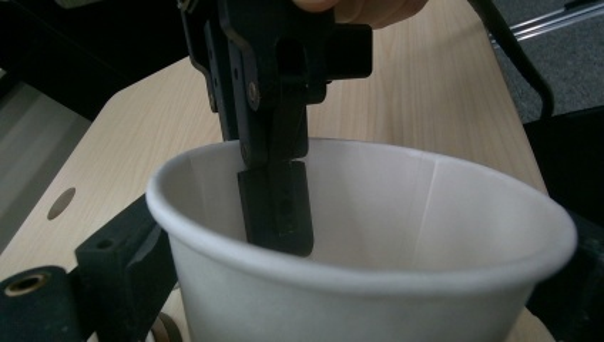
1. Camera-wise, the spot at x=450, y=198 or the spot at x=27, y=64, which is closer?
The spot at x=450, y=198
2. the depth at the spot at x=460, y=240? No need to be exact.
~91 mm
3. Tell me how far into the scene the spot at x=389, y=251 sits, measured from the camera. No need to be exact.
~109 mm
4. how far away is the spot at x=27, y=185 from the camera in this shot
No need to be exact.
~1377 mm
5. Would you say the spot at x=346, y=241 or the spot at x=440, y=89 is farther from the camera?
The spot at x=440, y=89
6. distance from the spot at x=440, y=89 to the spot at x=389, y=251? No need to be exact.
~147 mm
